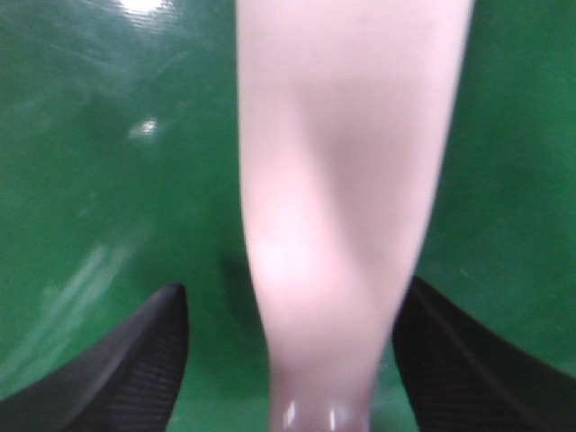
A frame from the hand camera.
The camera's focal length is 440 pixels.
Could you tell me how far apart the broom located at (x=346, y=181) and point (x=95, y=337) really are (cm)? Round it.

14cm

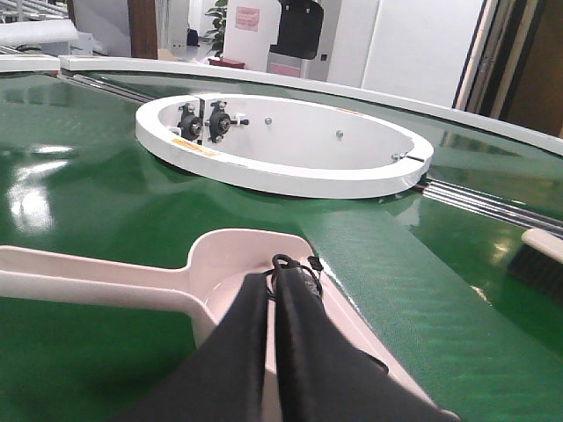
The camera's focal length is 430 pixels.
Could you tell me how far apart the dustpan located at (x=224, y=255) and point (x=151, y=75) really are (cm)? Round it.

124cm

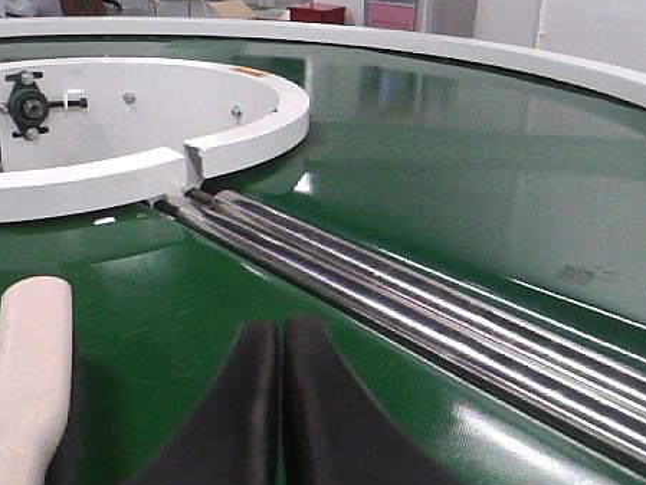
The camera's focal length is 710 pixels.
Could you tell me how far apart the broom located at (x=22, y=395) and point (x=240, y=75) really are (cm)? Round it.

80cm

